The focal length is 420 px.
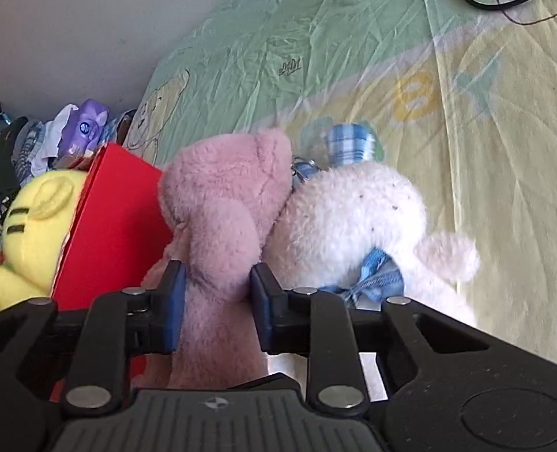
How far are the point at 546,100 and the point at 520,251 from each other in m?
0.084

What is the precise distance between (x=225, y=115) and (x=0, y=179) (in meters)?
0.689

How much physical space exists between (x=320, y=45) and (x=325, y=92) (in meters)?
0.064

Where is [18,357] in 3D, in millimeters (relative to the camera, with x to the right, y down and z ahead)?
(-44, 25, 63)

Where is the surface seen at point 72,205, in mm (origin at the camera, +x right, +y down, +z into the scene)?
(-131, -11, 254)

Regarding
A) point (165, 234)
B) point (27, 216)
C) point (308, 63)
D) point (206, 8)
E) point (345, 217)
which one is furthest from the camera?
point (206, 8)

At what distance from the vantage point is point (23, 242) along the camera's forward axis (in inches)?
9.28

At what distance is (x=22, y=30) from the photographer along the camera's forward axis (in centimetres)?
70.8

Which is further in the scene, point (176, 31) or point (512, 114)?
point (176, 31)

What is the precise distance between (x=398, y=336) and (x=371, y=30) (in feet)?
1.010

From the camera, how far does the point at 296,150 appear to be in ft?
1.106

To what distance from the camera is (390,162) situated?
10.41 inches

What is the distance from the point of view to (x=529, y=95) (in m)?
0.202

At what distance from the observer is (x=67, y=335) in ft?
0.276

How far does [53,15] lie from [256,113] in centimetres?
55.1

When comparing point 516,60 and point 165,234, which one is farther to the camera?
point 165,234

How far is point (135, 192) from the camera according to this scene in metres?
0.283

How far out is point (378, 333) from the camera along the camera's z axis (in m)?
0.094

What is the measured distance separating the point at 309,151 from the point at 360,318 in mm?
228

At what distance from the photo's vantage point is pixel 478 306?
188 mm

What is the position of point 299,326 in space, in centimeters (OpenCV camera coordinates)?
(0.5, 2.4, 10.2)

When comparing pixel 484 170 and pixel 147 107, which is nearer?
pixel 484 170

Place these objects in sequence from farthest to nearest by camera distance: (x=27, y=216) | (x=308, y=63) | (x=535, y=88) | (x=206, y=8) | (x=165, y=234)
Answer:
(x=206, y=8), (x=308, y=63), (x=165, y=234), (x=27, y=216), (x=535, y=88)
